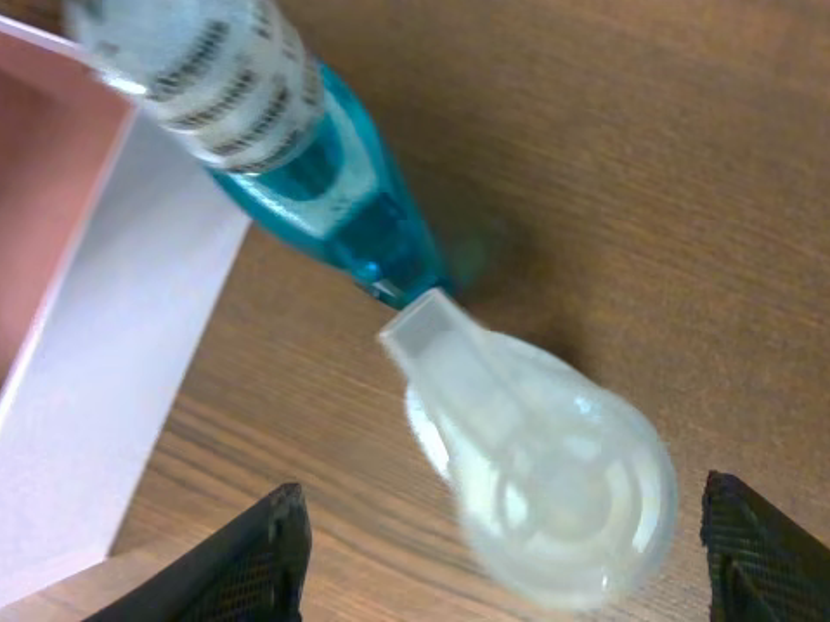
**From the fingertips, how far forward (along the gripper axis) is the blue bottle at x=207, y=58?**
Around 1.0 in

**In the gripper's camera frame: up or down to point at the blue bottle at x=207, y=58?**
Up

**gripper to the blue bottle at x=207, y=58: go left or go right?**
Left

